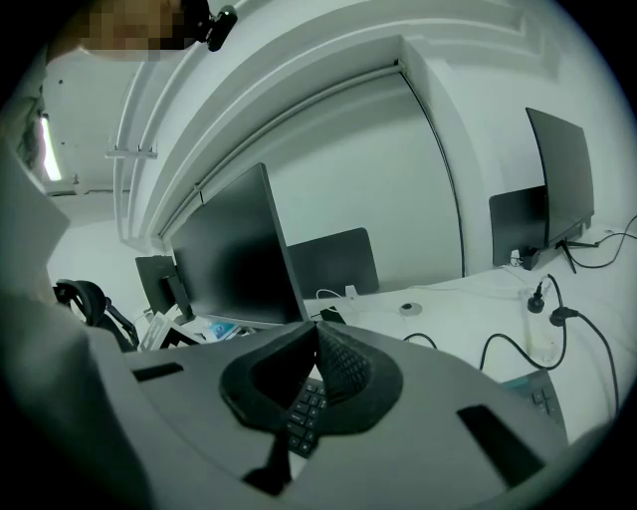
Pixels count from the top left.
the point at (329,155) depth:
69.0 cm
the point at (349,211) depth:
72.7 cm
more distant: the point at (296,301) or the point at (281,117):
the point at (281,117)
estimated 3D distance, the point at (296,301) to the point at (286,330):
17.2 cm
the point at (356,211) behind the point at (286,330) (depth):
62.8 cm
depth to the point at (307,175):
76.0 cm
